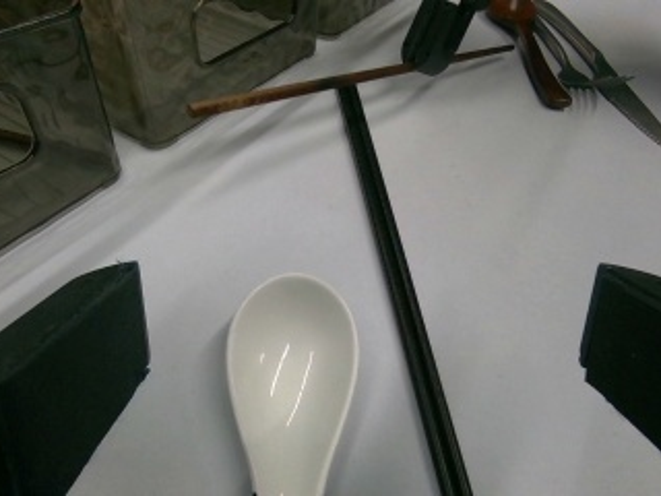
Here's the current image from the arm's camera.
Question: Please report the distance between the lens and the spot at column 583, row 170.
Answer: 9.9 inches.

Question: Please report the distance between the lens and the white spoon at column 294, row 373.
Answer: 5.6 inches.

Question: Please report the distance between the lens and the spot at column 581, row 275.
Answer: 7.9 inches.

